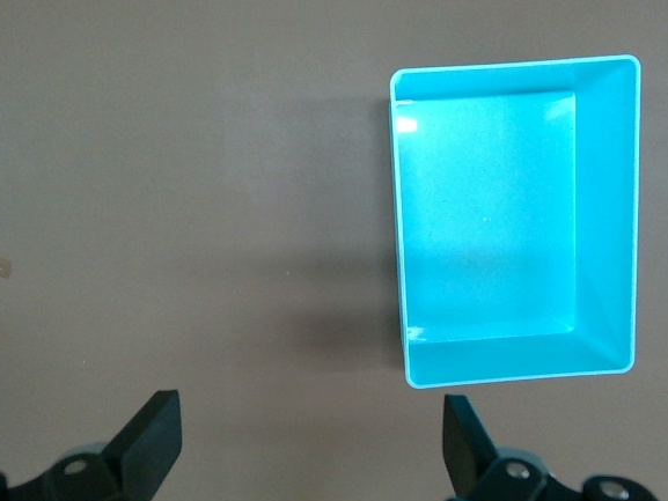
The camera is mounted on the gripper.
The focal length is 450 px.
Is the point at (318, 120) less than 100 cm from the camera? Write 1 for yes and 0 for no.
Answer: 1
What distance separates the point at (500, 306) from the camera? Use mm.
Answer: About 557 mm.
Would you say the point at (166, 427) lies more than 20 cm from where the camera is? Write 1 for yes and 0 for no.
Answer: 0
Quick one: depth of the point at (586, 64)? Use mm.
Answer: About 425 mm.
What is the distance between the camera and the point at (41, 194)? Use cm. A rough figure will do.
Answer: About 54 cm.
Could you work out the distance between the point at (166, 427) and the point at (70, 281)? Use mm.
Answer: About 498 mm.
